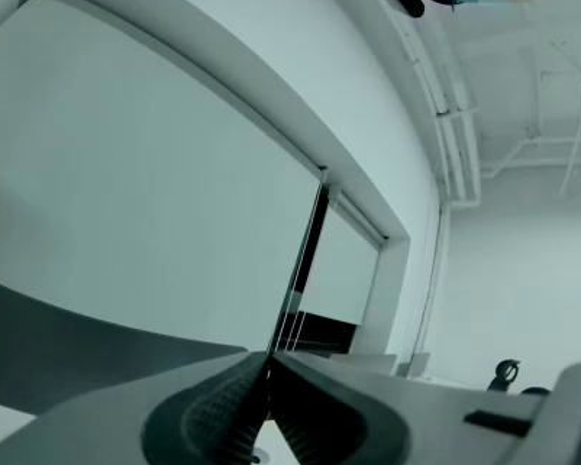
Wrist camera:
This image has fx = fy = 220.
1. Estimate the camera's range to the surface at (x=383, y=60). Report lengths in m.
Somewhere near 1.306 meters.
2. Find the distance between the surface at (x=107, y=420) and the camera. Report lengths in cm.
3.5 centimeters or so.
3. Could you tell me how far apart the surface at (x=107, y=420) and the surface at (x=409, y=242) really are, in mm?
Around 1627 millimeters.
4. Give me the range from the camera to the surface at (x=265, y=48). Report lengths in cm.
It's roughly 56.0 centimeters from the lens.
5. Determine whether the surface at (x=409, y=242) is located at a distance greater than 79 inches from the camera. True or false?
false
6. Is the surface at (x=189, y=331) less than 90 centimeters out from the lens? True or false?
true
